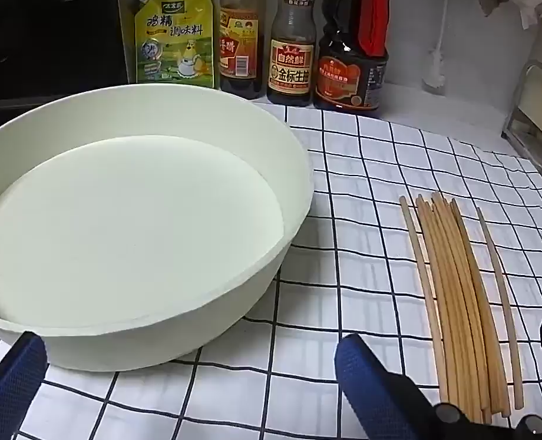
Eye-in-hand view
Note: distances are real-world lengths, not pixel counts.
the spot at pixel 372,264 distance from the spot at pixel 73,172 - 288 millimeters
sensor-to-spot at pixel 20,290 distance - 201 millimeters
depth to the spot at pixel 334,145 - 435 millimeters
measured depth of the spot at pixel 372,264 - 298 millimeters
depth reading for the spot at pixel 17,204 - 266 millimeters
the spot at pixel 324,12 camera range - 433 millimeters
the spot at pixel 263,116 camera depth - 304 millimeters
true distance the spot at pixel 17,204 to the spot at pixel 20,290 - 106 millimeters
